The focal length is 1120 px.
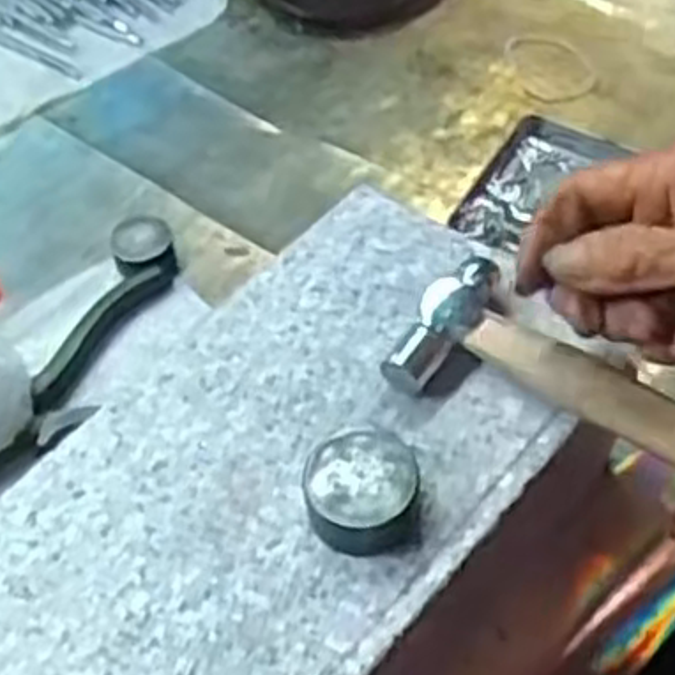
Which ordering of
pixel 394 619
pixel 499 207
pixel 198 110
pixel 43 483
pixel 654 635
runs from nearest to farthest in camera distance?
1. pixel 394 619
2. pixel 43 483
3. pixel 654 635
4. pixel 499 207
5. pixel 198 110

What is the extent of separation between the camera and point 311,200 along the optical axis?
0.587 meters

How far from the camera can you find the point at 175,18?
0.696 m

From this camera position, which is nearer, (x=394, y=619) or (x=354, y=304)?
(x=394, y=619)

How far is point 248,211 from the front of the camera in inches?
23.21

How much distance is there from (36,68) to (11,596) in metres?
0.397

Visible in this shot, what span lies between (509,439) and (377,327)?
7.1 cm

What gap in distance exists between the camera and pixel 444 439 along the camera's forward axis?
40.2 centimetres

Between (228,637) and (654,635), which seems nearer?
(228,637)

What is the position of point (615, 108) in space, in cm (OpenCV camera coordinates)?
(15.4, -12.6, 61.1)

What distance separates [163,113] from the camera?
64.2 cm

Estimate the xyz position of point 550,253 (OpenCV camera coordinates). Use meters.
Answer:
(0.072, -0.028, 0.378)

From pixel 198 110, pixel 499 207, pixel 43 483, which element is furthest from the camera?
pixel 198 110

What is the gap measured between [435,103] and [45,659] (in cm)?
37.6

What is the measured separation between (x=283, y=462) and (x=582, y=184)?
0.142 meters

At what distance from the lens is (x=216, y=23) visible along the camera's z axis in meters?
0.686

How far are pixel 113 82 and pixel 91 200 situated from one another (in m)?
0.096

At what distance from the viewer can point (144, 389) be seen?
1.400 feet

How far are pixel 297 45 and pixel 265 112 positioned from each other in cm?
6.5

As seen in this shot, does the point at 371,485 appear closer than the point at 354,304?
Yes

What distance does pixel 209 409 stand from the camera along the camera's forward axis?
0.419 metres

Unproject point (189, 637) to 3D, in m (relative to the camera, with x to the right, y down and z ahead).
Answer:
(-0.047, 0.095, 0.367)

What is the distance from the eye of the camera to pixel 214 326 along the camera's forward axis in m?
0.441
